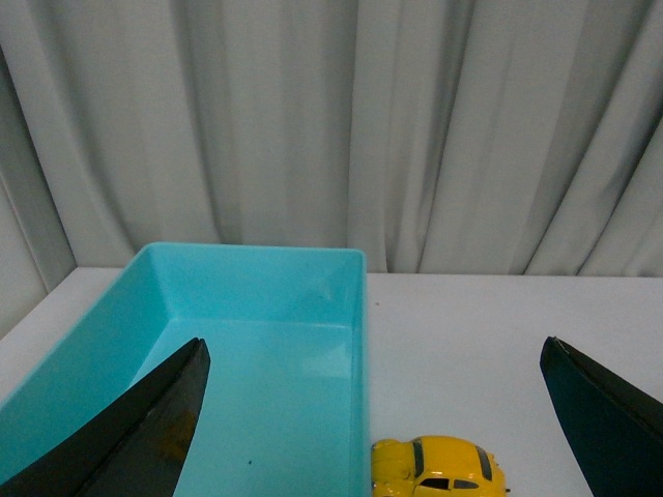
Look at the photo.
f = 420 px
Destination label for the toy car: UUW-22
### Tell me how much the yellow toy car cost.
I can't tell the yellow toy car's price from the photo.

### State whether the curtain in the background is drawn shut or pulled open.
The curtain is drawn shut.

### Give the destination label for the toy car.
The destination label for the toy car is UUW-22.

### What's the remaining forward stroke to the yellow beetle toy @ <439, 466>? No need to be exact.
11 centimetres

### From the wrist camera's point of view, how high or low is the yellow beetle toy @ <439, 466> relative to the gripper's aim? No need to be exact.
down 22 centimetres

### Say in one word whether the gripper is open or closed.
Open

